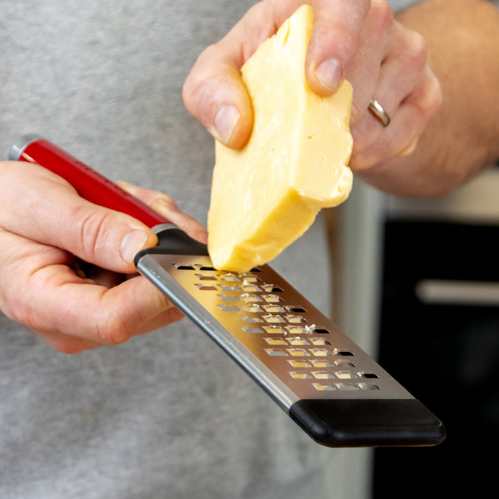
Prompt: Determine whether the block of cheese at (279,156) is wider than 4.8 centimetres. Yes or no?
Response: Yes

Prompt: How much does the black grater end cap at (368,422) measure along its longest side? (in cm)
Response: It's about 5.8 centimetres long.

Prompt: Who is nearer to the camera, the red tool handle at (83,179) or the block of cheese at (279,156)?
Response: It looks like the block of cheese is nearer.

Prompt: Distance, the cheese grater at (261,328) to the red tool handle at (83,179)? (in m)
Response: Roughly 0.148 metres.

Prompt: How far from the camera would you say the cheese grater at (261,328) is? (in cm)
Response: Its depth is about 37.6 centimetres.

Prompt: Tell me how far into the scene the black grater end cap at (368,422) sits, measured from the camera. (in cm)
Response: I'd estimate 32.5 centimetres.

